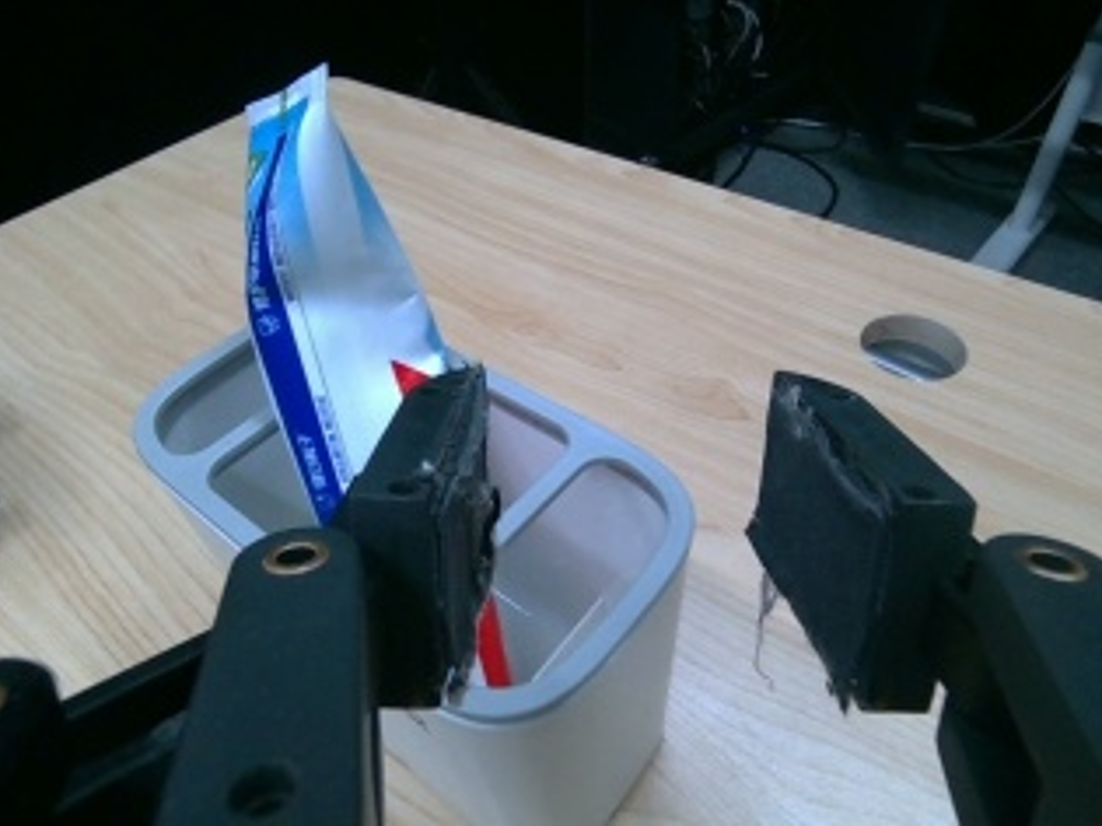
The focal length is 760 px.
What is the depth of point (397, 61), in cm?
134.9
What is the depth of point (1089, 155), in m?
1.727
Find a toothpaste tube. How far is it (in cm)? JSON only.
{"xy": [348, 341], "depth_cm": 19.3}
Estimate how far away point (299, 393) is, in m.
0.191
